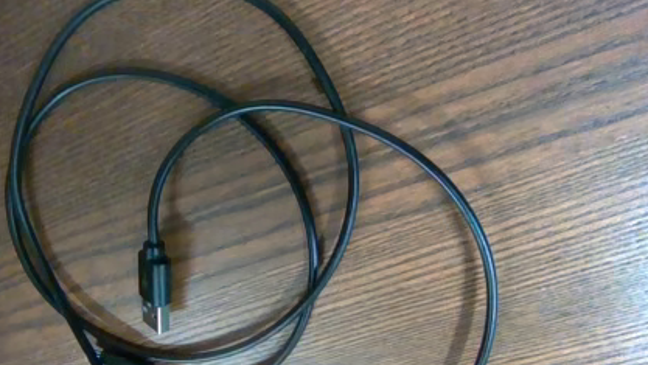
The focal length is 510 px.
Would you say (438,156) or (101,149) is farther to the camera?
(101,149)

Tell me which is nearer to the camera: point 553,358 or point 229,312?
point 553,358

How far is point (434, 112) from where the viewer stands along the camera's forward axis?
0.156 meters

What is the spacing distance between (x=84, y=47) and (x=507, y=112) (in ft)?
0.462

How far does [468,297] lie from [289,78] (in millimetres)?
93

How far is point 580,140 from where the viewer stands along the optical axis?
14.8 centimetres

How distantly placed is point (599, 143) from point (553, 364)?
0.245 feet

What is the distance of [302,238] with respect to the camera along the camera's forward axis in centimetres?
17.4

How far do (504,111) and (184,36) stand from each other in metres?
0.104

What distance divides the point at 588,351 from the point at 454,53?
0.349 ft

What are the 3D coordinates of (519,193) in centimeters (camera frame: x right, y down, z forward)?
(6.1, 0.3, 15.5)

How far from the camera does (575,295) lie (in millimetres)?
158

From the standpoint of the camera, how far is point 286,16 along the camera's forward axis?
158 millimetres

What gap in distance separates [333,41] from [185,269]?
3.82 inches

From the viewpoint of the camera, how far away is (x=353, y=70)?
0.158 m

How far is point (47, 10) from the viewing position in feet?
0.577

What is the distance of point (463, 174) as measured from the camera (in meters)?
0.158

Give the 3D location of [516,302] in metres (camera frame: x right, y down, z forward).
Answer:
(0.064, 0.040, 0.163)

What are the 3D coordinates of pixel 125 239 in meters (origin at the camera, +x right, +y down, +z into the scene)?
(-0.074, 0.022, 0.189)

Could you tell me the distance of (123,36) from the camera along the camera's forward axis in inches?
6.77
